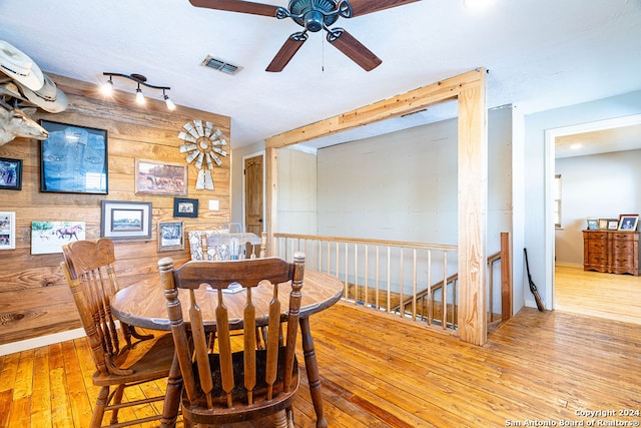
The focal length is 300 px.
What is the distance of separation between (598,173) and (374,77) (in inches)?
239

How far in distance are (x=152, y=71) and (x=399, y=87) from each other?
2.26 metres

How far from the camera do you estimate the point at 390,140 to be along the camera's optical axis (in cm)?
476

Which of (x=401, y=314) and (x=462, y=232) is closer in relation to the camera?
(x=462, y=232)

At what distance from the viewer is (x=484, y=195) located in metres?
2.52

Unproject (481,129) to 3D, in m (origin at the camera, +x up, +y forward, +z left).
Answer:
(0.71, 2.50, -1.35)

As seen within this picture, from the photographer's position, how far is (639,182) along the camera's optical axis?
5.51 m

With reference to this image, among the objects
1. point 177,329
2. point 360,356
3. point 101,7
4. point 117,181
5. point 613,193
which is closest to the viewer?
point 177,329

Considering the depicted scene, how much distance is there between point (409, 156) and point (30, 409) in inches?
180

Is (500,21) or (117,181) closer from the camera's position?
(500,21)

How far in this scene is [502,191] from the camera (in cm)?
351

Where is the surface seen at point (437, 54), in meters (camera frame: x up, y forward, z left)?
(1.24, 2.32, -0.91)

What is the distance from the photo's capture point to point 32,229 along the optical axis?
2521 mm

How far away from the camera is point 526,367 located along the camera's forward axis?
2.17 metres

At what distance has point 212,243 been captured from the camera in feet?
6.16

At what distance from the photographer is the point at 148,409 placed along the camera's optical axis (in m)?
1.72

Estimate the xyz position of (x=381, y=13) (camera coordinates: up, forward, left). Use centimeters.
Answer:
(125, 185, -38)

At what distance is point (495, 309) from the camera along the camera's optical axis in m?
3.64

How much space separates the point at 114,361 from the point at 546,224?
4.23 m

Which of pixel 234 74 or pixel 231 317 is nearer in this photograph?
pixel 231 317

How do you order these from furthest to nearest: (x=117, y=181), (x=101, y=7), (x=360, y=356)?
(x=117, y=181) → (x=360, y=356) → (x=101, y=7)

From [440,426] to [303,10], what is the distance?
2.25 meters

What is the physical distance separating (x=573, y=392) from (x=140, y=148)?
13.5 ft
